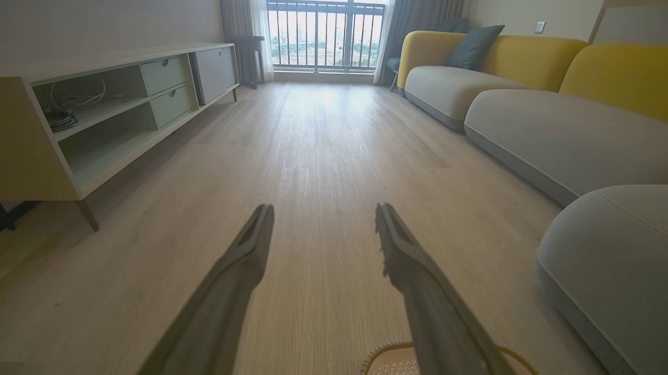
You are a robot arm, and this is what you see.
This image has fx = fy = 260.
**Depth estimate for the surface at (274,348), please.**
0.57m

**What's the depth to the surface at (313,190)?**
1.14m

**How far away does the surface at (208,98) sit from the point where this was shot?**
1.72m

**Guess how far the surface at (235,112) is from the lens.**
2.20m

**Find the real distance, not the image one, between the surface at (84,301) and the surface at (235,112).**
1.81m

